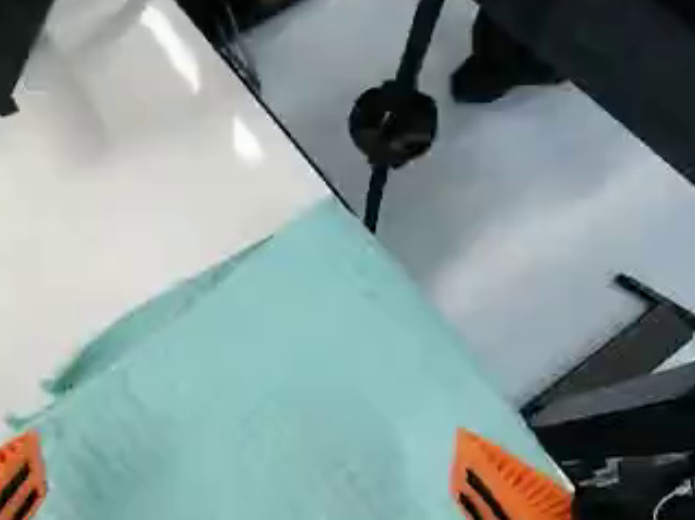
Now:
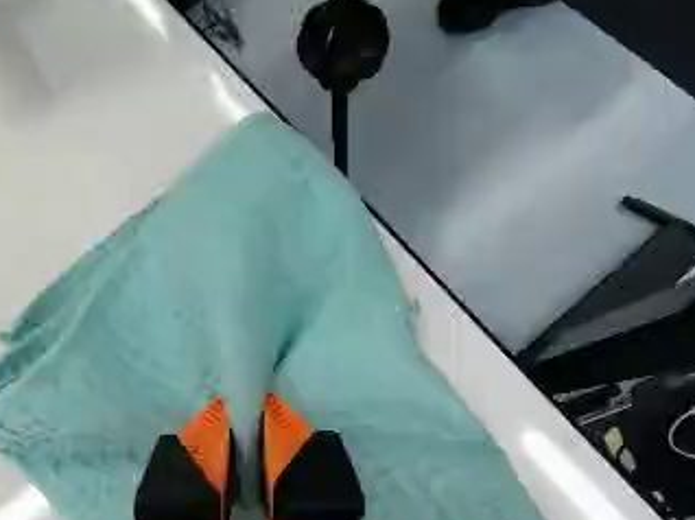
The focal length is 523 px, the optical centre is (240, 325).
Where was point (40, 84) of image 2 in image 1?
[99, 136]
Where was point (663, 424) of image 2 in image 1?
[648, 503]
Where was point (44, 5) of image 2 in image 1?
[110, 58]
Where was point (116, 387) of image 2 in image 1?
[159, 448]
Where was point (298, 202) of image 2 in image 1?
[351, 278]
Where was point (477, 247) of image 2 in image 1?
[475, 309]
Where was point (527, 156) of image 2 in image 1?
[528, 225]
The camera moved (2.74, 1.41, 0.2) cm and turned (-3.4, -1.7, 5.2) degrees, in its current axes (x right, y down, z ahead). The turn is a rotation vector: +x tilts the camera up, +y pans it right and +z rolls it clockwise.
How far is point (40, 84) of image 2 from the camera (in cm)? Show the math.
In image 1: (99, 136)
Lens distortion: small
With the camera's turn undone = (99, 136) rotated by (3.4, 1.7, -5.2) degrees = (94, 115)
Parallax in x = 94 − 40 = 54 px
Pixels from centre = 94 − 240 = -146 px
Depth = (focal length × move right − pixels from centre × move ahead) ÷ parallax = (523 × 2.74 − (-146) × 0.2) ÷ 54 = (1433.02 − (-29.2)) ÷ 54 = 1462.22 ÷ 54 = 27.1 cm
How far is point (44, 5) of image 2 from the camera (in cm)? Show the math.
In image 1: (110, 58)
Lens distortion: small
With the camera's turn undone = (110, 58) rotated by (3.4, 1.7, -5.2) degrees = (97, 33)
Parallax in x = 97 − 44 = 53 px
Pixels from centre = 97 − 240 = -143 px
Depth = (focal length × move right − pixels from centre × move ahead) ÷ parallax = (523 × 2.74 − (-143) × 0.2) ÷ 53 = (1433.02 − (-28.6)) ÷ 53 = 1461.62 ÷ 53 = 27.6 cm
